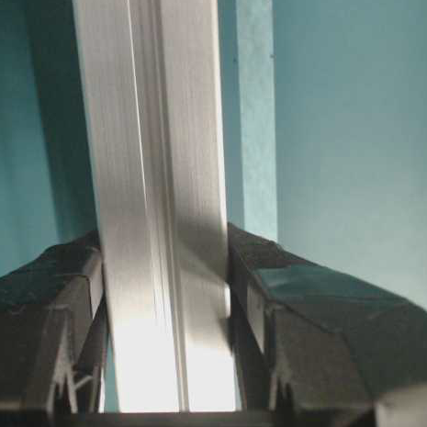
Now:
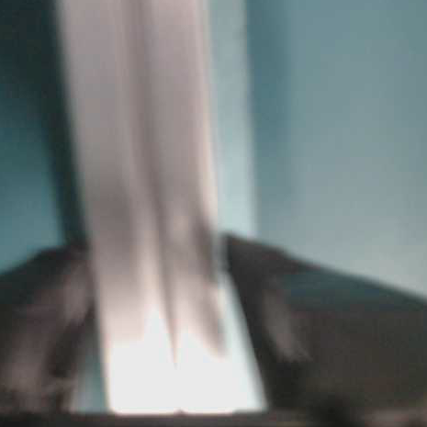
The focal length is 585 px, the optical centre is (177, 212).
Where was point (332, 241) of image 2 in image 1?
[351, 188]
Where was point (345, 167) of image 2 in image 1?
[366, 117]
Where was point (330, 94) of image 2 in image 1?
[354, 46]
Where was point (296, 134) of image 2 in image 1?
[321, 85]
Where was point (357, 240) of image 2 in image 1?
[375, 187]
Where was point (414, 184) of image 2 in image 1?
out of view
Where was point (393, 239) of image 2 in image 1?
[408, 186]
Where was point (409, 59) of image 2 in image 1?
out of view
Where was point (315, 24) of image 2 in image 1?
out of view
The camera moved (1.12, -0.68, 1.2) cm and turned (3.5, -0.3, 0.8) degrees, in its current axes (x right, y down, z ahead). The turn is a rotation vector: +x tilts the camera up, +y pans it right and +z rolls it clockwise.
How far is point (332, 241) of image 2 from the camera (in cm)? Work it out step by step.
In image 1: (351, 188)
Lens distortion: small
Without the rotation = (351, 188) rotated by (-3.5, 0.3, -0.8) degrees = (354, 221)
Disparity in x = 354 - 332 = 22 px
Pixels from centre = 354 - 177 = 177 px
Depth = (focal length * move right - pixels from centre * move ahead) / disparity = (585 * 1.12 - 177 * 1.2) / 22 = (655.2 - 212.4) / 22 = 442.8 / 22 = 20.1 cm
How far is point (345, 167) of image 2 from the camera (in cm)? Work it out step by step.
In image 1: (366, 117)
Lens distortion: small
Without the rotation = (366, 117) rotated by (-3.5, 0.3, -0.8) degrees = (367, 151)
Disparity in x = 367 - 345 = 22 px
Pixels from centre = 367 - 177 = 190 px
Depth = (focal length * move right - pixels from centre * move ahead) / disparity = (585 * 1.12 - 190 * 1.2) / 22 = (655.2 - 228) / 22 = 427.2 / 22 = 19.4 cm
